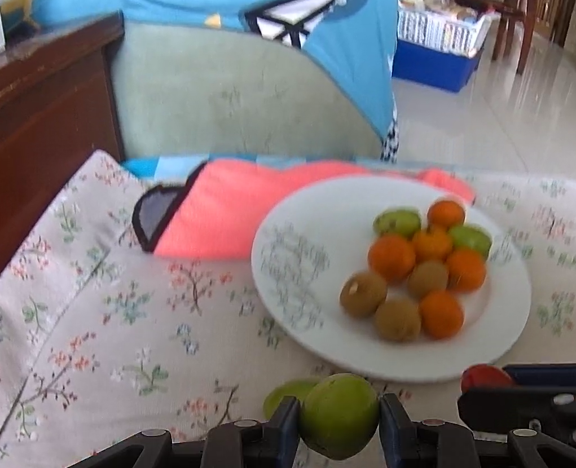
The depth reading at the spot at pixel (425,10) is 152 centimetres.
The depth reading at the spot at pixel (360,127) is 45 centimetres.
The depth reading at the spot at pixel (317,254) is 31 centimetres.
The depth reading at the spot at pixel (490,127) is 141 centimetres.
